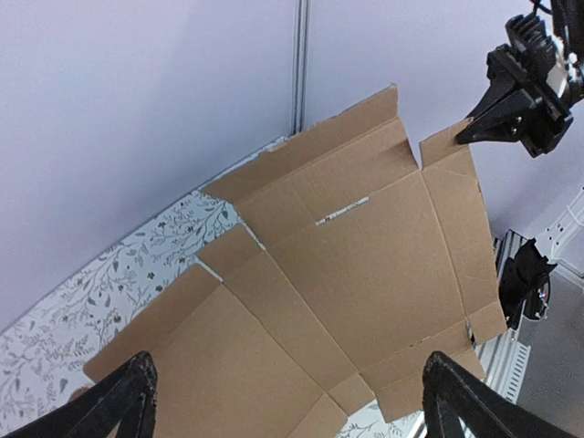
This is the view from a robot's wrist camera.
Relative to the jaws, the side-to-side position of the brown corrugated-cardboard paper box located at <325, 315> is 43 mm right.
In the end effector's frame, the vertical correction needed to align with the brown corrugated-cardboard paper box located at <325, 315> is 181 mm down.
